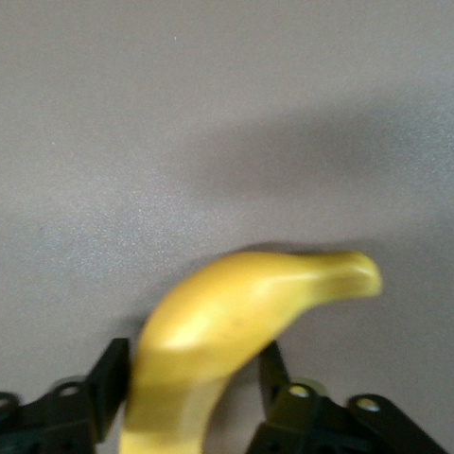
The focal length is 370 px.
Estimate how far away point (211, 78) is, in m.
0.150
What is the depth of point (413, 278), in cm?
14.8
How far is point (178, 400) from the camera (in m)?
0.126
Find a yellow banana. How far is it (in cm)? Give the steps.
Position in the image: (212, 323)
Edges: (122, 428), (316, 254)
Size in pixels = √((316 - 122)² + (428 - 254)²) = 261 px
Real size ≈ 9.5 cm
Distance from the camera = focal length · real size / size in pixels = 370 · 9.5 / 261 = 13.5 cm
